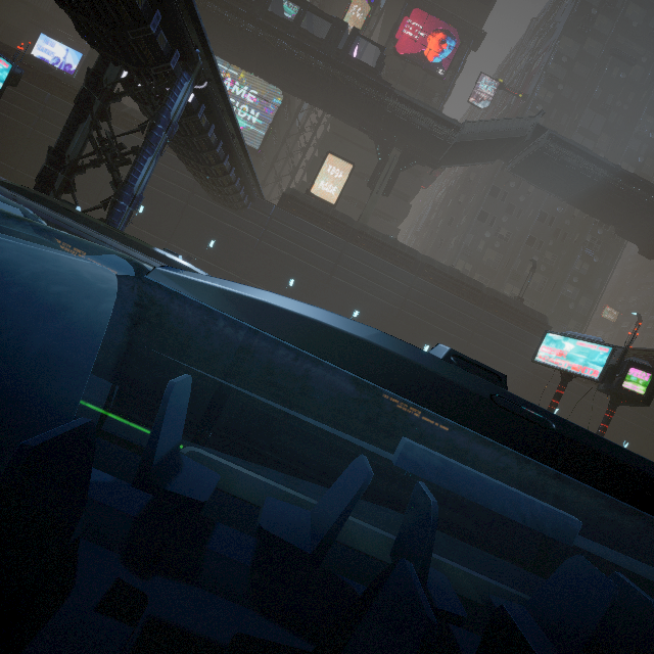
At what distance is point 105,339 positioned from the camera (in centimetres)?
952

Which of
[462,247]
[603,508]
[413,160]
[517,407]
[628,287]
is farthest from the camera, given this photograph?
[628,287]

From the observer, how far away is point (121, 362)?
286 inches

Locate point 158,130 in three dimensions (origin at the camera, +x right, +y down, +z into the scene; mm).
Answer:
(-5904, -6909, 11484)

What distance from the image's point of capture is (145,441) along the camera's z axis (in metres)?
7.11

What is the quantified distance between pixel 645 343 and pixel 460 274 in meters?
61.5

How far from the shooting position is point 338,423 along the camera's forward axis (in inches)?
298

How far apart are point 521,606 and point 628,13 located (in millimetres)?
61787

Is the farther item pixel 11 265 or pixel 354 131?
pixel 354 131

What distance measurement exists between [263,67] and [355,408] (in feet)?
106

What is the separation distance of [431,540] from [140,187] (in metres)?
13.9

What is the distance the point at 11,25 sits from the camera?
124ft

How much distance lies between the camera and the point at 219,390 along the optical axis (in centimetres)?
767

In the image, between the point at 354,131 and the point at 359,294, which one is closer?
the point at 359,294

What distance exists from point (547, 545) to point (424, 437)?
3770 millimetres

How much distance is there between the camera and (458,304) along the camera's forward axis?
25547 mm

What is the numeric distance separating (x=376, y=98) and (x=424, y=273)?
1440 centimetres

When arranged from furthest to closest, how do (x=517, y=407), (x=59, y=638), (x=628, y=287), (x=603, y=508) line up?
(x=628, y=287) → (x=603, y=508) → (x=517, y=407) → (x=59, y=638)

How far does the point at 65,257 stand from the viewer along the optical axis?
2.10m

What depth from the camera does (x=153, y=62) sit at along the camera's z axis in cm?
1040

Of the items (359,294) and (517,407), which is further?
(359,294)

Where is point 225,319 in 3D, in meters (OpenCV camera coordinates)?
(-7.65, -0.58, 24.59)

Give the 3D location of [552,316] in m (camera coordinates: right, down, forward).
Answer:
(24.96, -1.19, 36.22)
